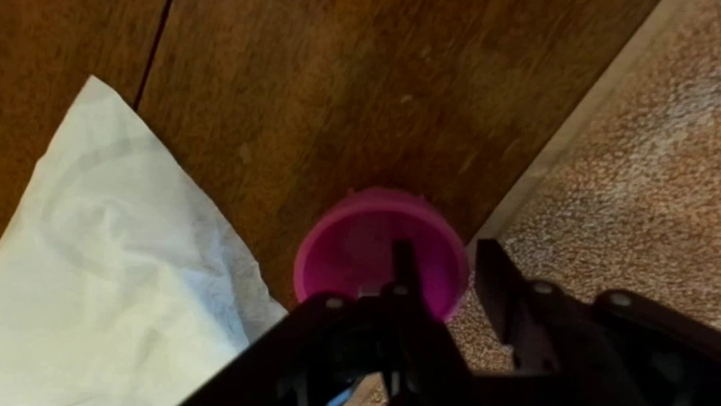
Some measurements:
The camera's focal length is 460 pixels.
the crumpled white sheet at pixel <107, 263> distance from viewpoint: 18 centimeters
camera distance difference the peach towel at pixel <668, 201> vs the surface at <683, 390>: 6 centimeters
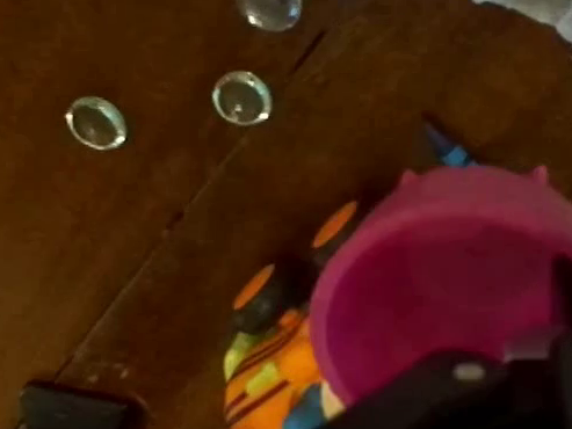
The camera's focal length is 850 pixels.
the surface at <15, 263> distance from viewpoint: 36 centimeters
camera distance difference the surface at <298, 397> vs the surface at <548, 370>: 17 centimeters
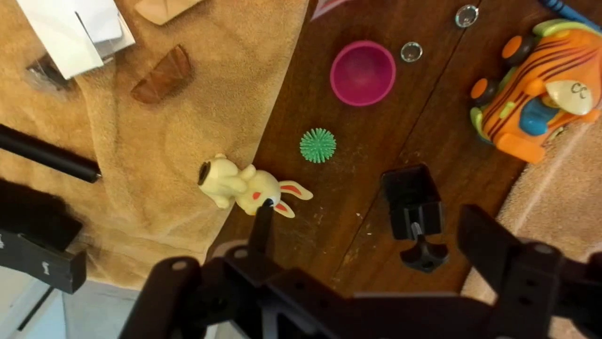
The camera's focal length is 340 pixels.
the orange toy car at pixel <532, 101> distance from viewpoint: 31 centimeters
